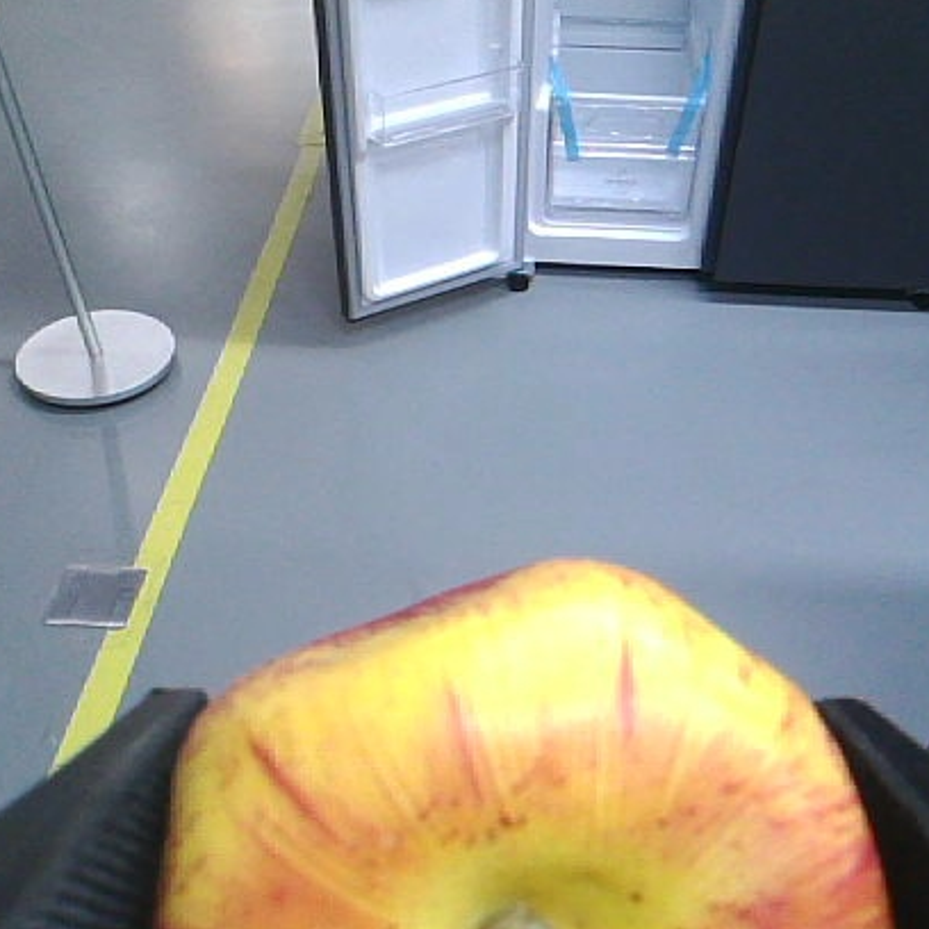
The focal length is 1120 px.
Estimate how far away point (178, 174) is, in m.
2.610
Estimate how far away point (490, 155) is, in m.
2.032
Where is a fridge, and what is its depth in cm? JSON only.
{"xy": [513, 126], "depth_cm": 199.8}
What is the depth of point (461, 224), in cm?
208.9
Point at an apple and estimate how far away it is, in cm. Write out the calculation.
Location: (520, 827)
Opposite edges: (171, 818), (866, 818)
Apparent size = 866 - 171 = 695 px
True size ≈ 5.8 cm
Depth = focal length × true size / apparent size = 1120 × 5.8 / 695 = 9.3 cm
